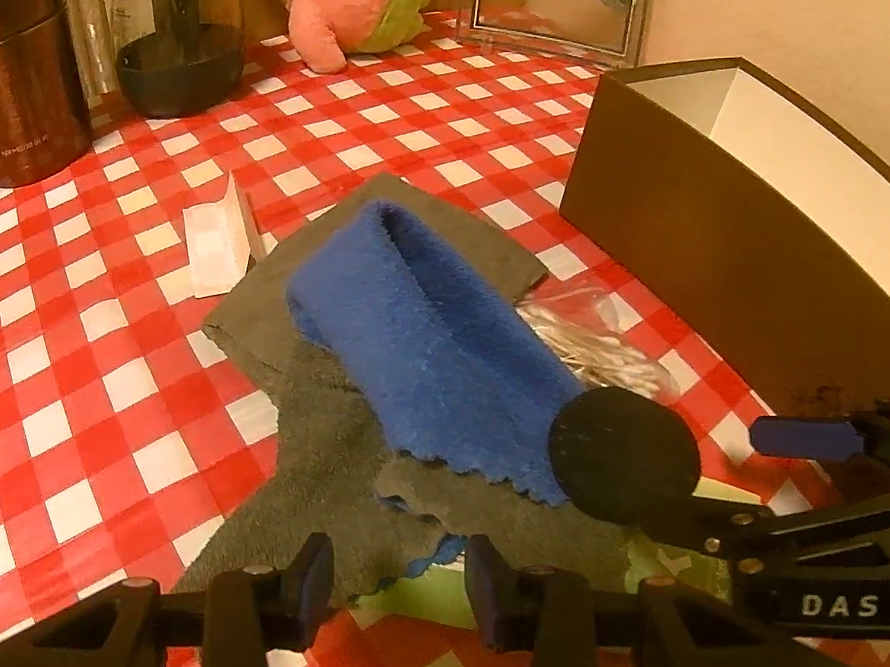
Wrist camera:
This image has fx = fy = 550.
Operator: Because of the brown canister, which side of the frame is the safe lane, right or left?
Robot: right
Operator: Where, right or left, would the brown canister be in a top-bottom flipped copy of the picture?
Robot: left
